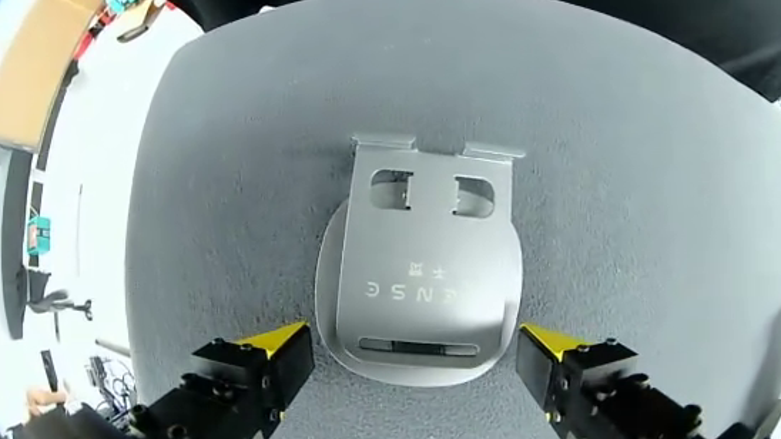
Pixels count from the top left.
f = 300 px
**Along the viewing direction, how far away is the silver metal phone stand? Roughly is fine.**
Estimated at 10 cm.

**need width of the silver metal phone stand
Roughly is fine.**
It measures about 8 cm.

